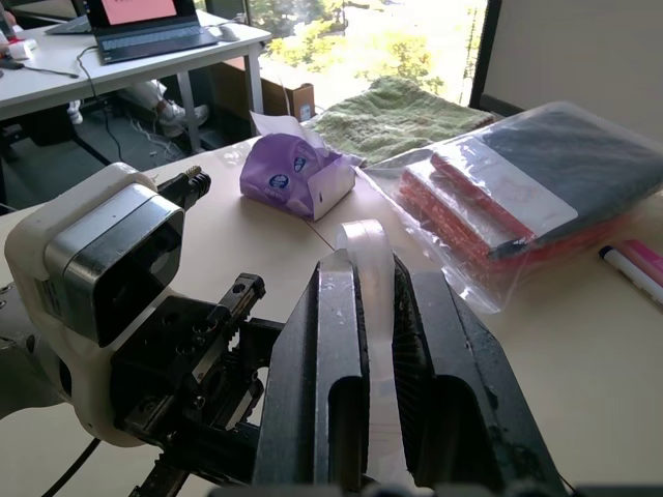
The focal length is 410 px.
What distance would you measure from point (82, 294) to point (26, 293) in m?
0.024

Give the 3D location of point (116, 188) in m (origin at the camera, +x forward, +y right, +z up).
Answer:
(0.131, -0.067, 0.019)

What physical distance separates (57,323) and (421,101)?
68.5 centimetres

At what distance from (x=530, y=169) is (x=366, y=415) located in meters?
0.447

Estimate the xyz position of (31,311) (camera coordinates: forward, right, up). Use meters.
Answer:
(0.129, -0.093, -0.019)

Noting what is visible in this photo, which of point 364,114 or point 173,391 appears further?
point 364,114

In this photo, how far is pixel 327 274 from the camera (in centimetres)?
8.5

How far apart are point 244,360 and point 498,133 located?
17.13 inches

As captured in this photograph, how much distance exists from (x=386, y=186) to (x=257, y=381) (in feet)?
1.206

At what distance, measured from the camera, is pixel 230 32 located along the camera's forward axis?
1.252 m

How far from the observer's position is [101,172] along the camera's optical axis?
134 mm

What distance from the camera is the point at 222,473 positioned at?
0.139 m

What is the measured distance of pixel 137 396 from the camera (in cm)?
14.7

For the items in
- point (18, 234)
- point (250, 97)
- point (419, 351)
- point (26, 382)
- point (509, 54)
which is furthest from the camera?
point (250, 97)

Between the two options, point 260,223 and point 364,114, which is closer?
point 260,223

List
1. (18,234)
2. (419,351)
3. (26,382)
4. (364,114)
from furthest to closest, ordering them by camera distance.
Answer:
(364,114) → (26,382) → (18,234) → (419,351)

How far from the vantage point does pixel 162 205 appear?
0.441 ft

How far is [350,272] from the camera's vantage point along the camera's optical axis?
0.281 ft

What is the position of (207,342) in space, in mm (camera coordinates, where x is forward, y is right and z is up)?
(156, -44, -35)

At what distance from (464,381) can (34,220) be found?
0.119m

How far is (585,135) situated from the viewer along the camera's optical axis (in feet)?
1.583

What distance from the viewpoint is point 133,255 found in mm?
123

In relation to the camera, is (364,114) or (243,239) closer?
(243,239)
